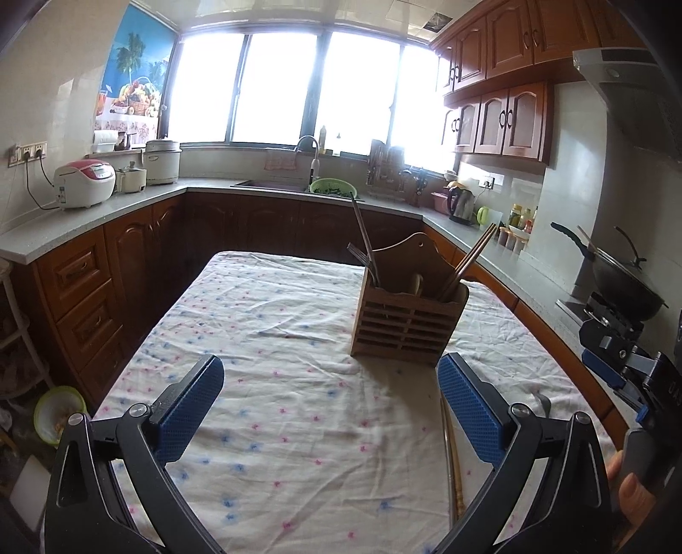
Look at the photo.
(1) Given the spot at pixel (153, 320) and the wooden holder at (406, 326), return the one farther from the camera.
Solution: the spot at pixel (153, 320)
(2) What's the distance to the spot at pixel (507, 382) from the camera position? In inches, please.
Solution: That's 13.5 in.
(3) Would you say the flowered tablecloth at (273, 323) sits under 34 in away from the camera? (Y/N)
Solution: Y
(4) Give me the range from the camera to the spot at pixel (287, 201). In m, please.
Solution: The spot at pixel (287, 201) sits about 1.411 m away.
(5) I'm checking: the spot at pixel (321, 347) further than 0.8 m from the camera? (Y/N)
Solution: N
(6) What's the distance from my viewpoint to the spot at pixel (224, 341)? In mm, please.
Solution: Estimated at 360 mm.
